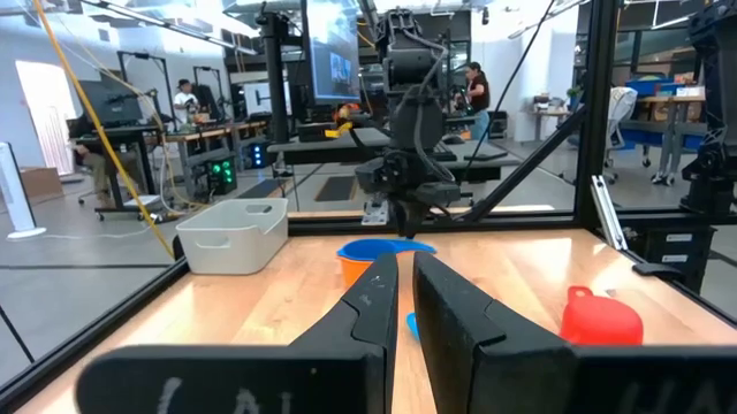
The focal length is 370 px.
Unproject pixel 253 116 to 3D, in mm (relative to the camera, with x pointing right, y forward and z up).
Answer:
(-1591, 5033, 1268)

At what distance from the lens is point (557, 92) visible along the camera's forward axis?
480.3cm

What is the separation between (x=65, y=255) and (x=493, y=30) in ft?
16.46

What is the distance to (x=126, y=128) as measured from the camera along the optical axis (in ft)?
12.34

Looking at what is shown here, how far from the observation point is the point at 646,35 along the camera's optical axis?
14.907 feet

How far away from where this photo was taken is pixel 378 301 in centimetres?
7.4

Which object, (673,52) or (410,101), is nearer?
(410,101)

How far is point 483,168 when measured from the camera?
44.49 inches

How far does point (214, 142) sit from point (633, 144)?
5.35m

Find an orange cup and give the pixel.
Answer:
(355, 267)

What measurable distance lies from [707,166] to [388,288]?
2.907ft

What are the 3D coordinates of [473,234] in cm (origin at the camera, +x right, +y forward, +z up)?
(20.0, 73.1, -4.6)

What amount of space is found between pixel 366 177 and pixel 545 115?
194.95 inches

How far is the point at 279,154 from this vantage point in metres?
1.19

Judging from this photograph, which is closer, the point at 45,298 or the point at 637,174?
the point at 45,298

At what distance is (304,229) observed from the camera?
0.77 metres

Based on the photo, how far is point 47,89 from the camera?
4.70 metres

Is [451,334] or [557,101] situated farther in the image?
[557,101]
